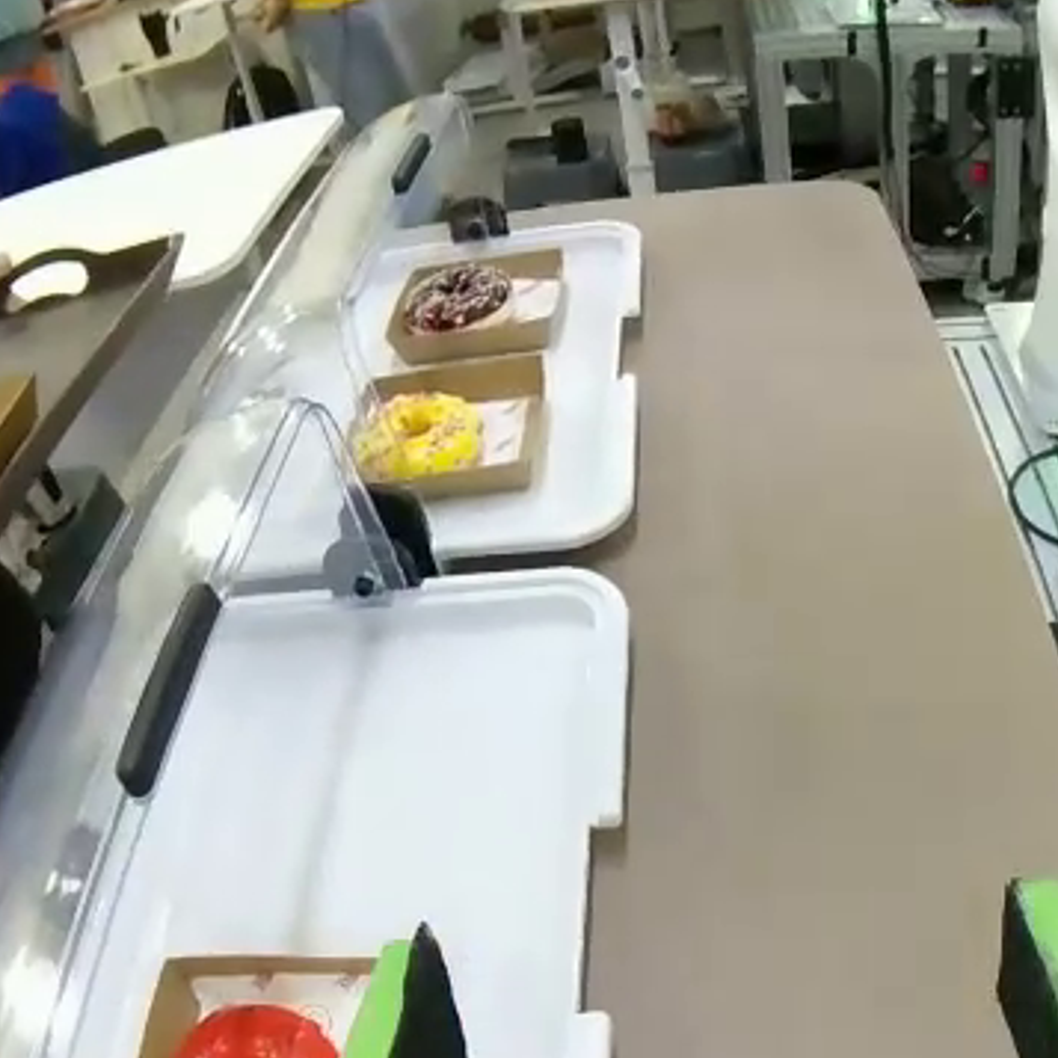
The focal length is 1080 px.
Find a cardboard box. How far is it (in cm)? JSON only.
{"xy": [523, 324], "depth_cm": 83.8}
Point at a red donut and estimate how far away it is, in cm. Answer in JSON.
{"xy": [253, 1044], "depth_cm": 43.0}
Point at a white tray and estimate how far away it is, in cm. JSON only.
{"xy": [389, 763], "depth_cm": 57.1}
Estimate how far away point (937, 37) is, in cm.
204.6
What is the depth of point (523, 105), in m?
3.633
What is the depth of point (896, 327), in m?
0.824
